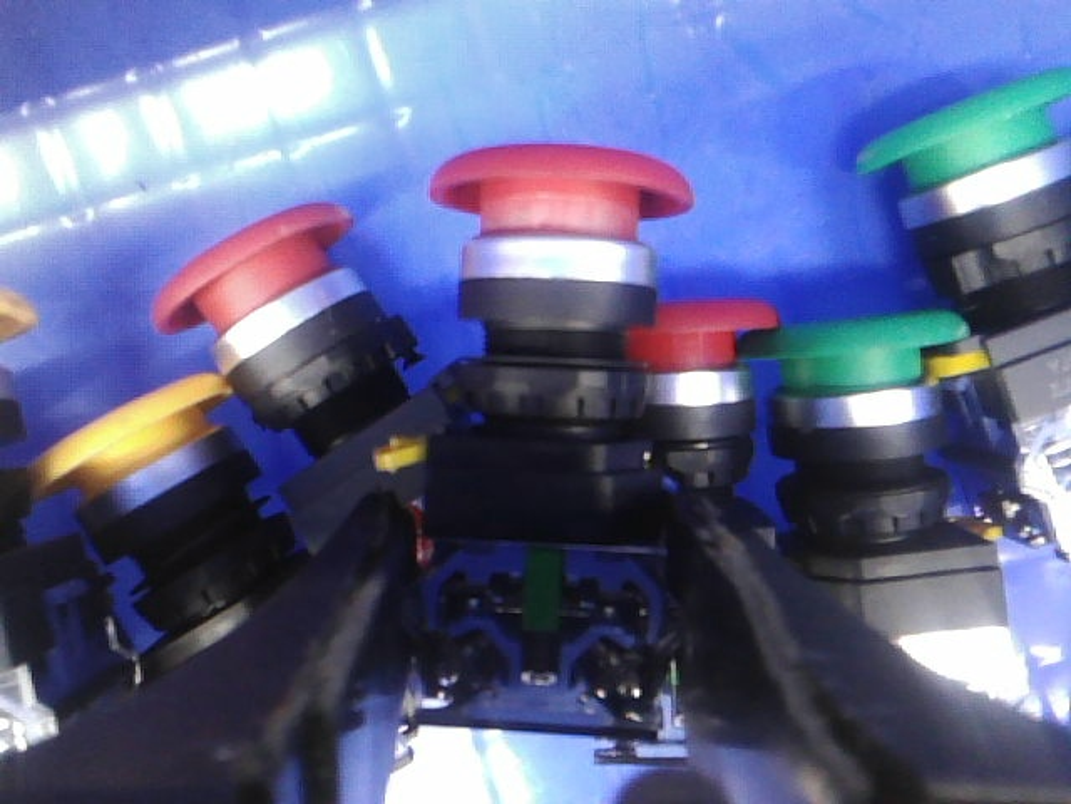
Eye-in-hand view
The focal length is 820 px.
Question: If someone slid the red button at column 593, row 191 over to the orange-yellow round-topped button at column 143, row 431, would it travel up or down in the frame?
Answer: down

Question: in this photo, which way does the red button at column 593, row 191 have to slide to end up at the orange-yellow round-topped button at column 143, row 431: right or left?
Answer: left

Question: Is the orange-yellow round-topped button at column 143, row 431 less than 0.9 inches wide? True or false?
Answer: true

